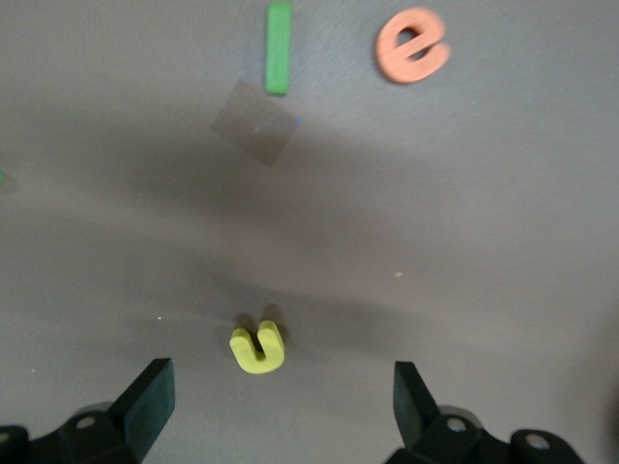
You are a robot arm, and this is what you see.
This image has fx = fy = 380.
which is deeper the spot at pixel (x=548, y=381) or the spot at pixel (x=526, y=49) the spot at pixel (x=548, y=381)
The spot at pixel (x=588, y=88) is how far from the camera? 15.3 cm
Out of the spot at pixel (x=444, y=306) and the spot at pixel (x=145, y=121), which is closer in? the spot at pixel (x=145, y=121)
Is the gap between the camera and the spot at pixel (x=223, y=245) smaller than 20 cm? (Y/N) Y
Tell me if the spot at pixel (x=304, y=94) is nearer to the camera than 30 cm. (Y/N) Y
